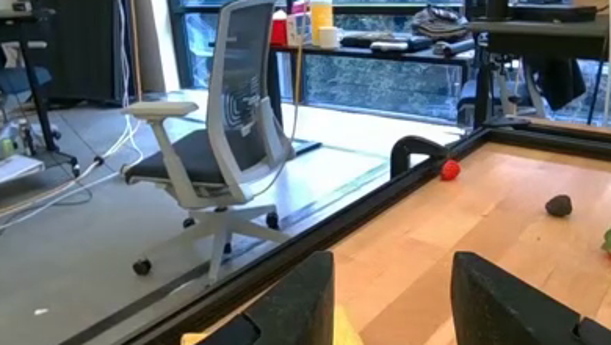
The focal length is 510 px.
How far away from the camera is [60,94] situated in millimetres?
4256

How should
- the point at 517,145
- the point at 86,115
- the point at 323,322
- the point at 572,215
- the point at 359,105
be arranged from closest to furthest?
the point at 323,322 < the point at 572,215 < the point at 517,145 < the point at 359,105 < the point at 86,115

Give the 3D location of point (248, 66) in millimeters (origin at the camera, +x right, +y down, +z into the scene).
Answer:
(-201, -380, 1863)

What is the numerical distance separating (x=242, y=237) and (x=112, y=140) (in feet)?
6.51

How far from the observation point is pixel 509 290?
81 mm

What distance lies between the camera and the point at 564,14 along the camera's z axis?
1.08m

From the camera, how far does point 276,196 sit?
2.82 metres

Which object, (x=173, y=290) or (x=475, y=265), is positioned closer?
(x=475, y=265)

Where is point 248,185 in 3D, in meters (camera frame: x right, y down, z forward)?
(-0.200, 0.049, 1.847)

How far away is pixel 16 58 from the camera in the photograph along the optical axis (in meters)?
3.52

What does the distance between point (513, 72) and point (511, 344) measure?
121.41 inches

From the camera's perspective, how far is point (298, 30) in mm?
2431

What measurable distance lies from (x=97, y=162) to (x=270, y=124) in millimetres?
1832

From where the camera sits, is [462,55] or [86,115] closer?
[462,55]

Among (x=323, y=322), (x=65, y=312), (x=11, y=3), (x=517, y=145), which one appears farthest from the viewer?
(x=11, y=3)

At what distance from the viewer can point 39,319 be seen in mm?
1877

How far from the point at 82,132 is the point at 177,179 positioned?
263.6 cm

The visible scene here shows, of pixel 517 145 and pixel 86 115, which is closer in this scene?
pixel 517 145

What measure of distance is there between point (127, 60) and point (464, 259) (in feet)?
14.94

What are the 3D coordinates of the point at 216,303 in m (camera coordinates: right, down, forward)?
(-0.071, 0.107, 0.416)

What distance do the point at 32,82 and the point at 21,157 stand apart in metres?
0.48

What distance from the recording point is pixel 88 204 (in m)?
2.85

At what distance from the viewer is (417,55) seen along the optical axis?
2084mm
